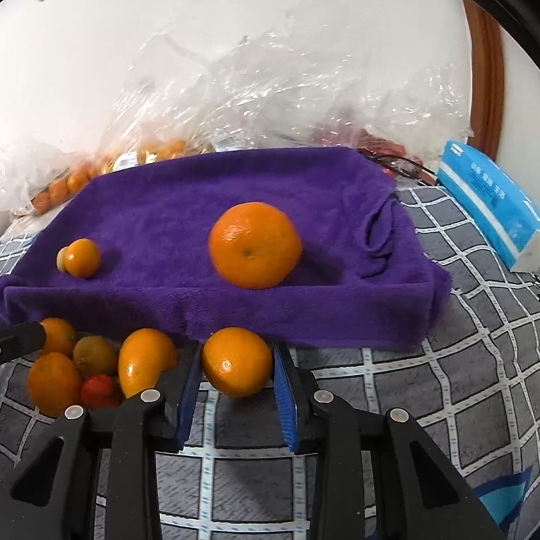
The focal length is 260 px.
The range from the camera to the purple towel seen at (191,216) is 23.3cm.
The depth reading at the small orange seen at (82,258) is 18.1cm.
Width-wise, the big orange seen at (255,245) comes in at 4.1cm.
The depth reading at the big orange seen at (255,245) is 10.7cm.
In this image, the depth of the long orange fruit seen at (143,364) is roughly 11.4cm.
